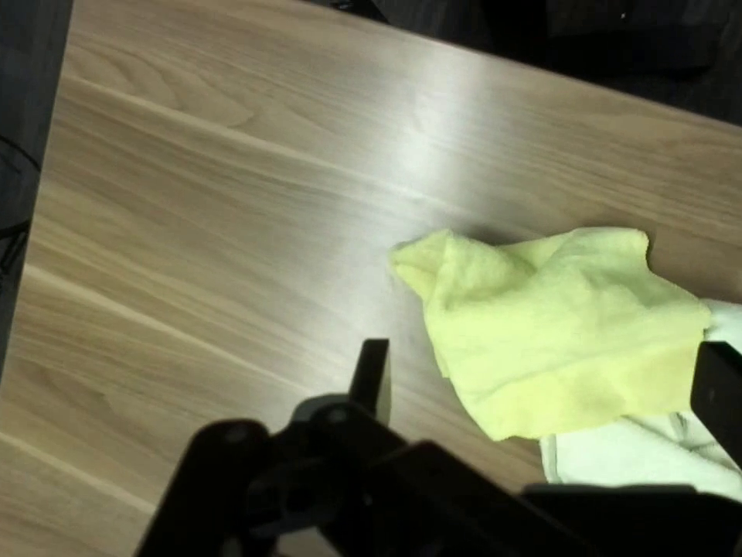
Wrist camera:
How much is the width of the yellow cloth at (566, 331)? 16.6 cm.
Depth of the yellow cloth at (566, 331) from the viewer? 32.2 cm.
